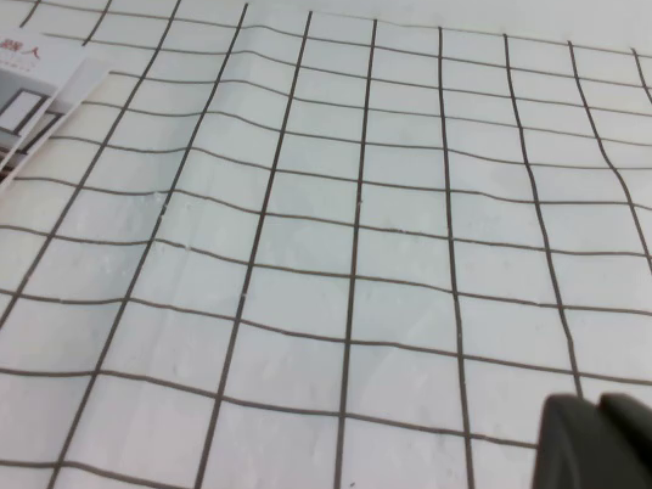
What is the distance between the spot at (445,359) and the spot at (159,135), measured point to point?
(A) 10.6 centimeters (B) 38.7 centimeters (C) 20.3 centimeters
(C) 20.3 centimeters
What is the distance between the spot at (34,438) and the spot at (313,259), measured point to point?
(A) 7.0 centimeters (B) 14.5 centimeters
(B) 14.5 centimeters
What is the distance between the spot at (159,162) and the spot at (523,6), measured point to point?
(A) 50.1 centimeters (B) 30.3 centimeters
(B) 30.3 centimeters
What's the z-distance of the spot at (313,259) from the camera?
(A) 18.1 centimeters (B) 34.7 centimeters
(B) 34.7 centimeters
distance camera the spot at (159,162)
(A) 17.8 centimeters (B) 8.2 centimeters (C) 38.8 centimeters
(C) 38.8 centimeters
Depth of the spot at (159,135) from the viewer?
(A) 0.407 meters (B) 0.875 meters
(A) 0.407 meters
